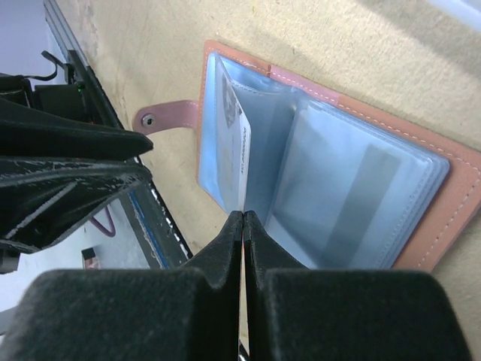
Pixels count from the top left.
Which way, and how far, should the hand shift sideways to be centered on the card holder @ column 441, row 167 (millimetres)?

right by 62

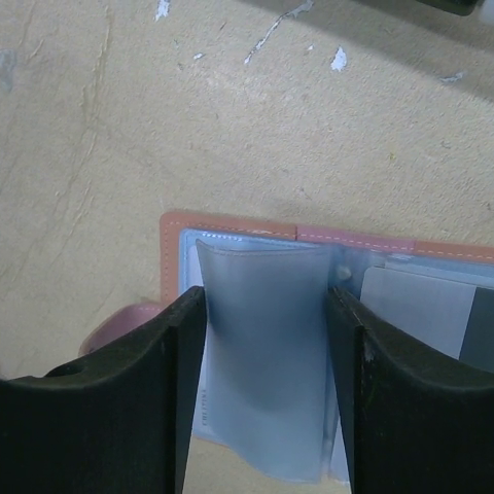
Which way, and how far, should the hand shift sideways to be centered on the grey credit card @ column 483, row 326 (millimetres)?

right by 75

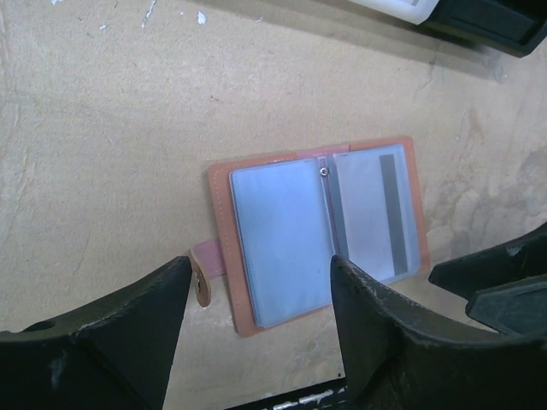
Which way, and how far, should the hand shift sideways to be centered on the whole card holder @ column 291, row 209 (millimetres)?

right by 17

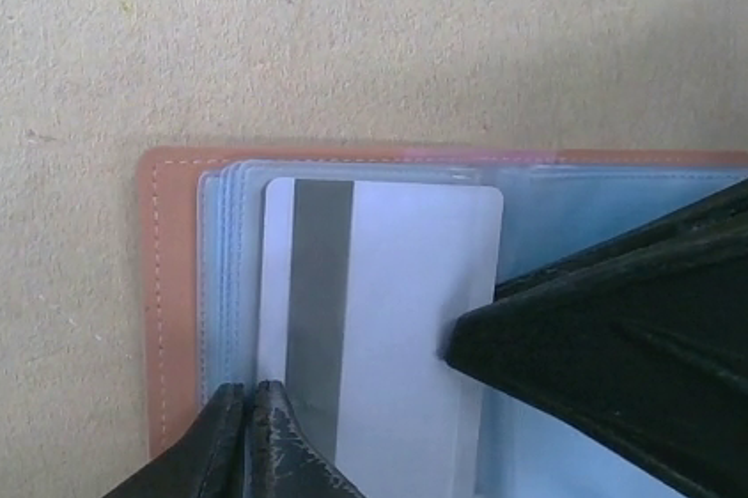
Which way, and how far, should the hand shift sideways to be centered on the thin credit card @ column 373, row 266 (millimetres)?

right by 27

